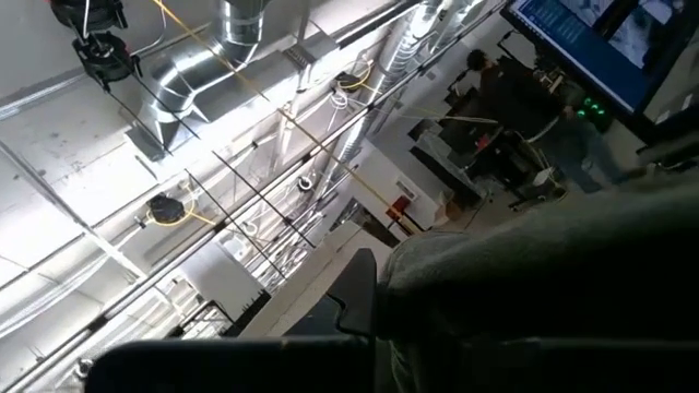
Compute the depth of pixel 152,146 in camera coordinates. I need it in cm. 247.1 centimetres
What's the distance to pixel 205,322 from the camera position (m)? 3.427 metres
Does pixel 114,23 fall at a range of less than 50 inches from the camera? no
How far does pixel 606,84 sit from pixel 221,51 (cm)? 218.5 centimetres
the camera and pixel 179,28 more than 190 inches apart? no
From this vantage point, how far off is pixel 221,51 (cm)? 230.2 centimetres
